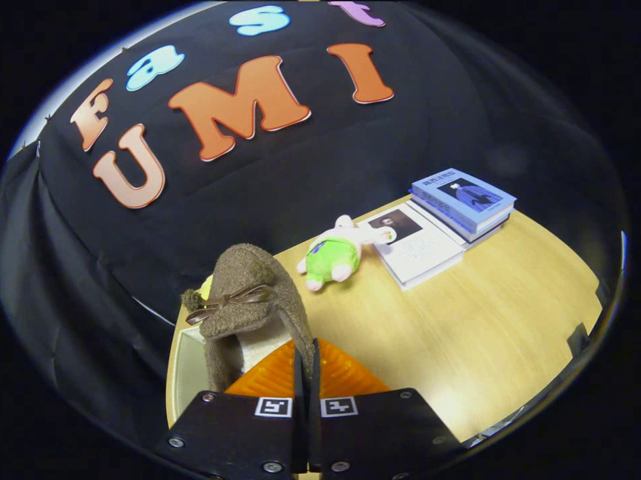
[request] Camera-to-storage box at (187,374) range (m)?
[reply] 0.260 m from the camera.
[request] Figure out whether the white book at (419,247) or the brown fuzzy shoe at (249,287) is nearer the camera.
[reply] The brown fuzzy shoe, by the look of it.
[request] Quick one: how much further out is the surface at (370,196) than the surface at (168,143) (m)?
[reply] 0.274 m behind.
